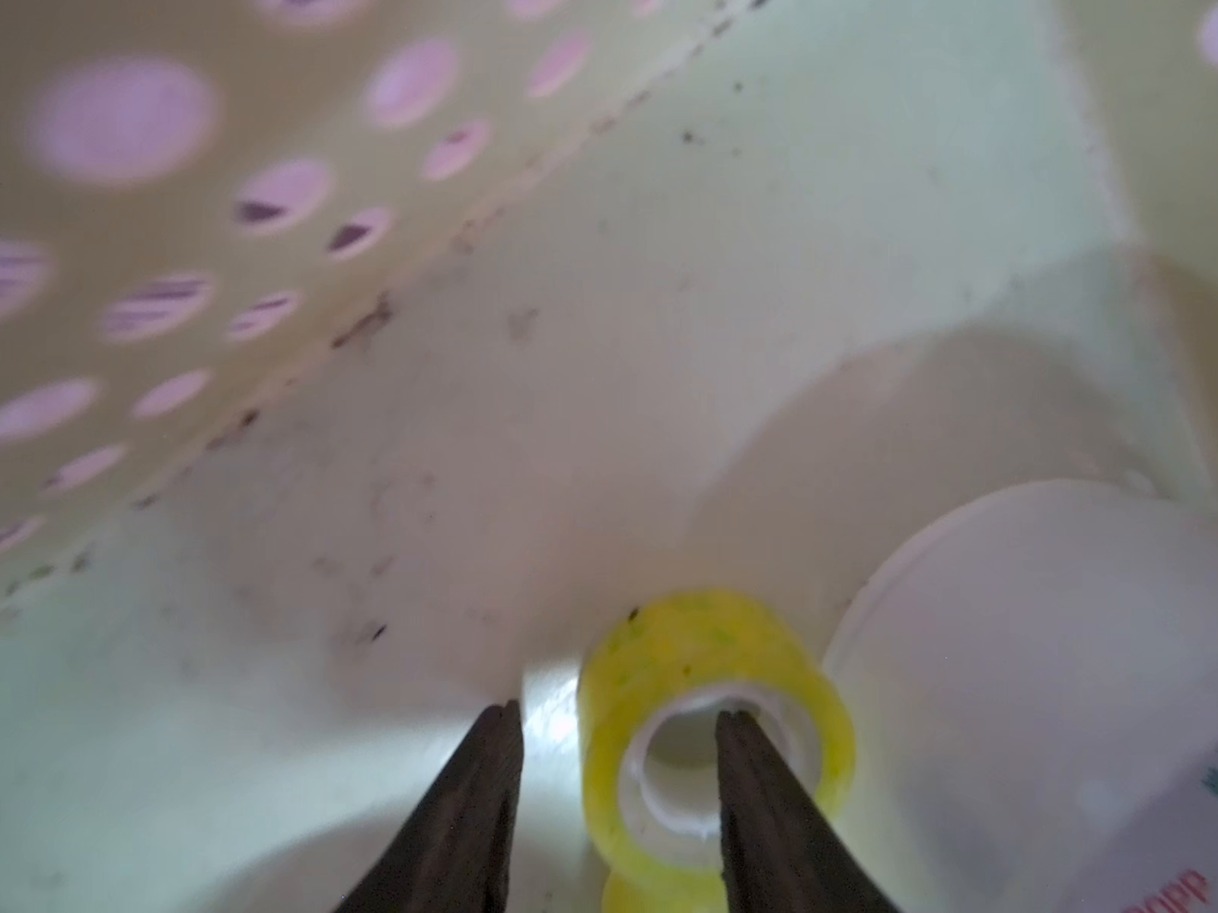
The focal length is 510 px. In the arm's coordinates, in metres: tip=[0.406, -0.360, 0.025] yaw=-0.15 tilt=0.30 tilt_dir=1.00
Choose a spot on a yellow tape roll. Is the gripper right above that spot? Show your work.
Yellow tape roll: at (702, 651)
Where the gripper would land: (619, 737)
Gap right in the image ≈ 0.012 m
Gap up in the image ≈ 0.022 m
Image right, in the arm's axes = (cos(yaw), sin(yaw)) = (cos(-0.15), sin(-0.15)) = (0.989, -0.149)
Image up, in the arm's axes = (-sin(yaw), cos(yaw)) = (0.149, 0.989)
Move = gap right × image right + gap up × image up = 0.012 × (0.989, -0.149) + 0.022 × (0.149, 0.989) = (0.015, 0.020) m
New position = tip + move = (0.406, -0.360) + (0.015, 0.020) = (0.421, -0.340) m
Distance to move = √(0.015² + 0.020²) = 0.025 m
Lined up (within 0.02 m)? 0.025 ≥ 0.02, so no
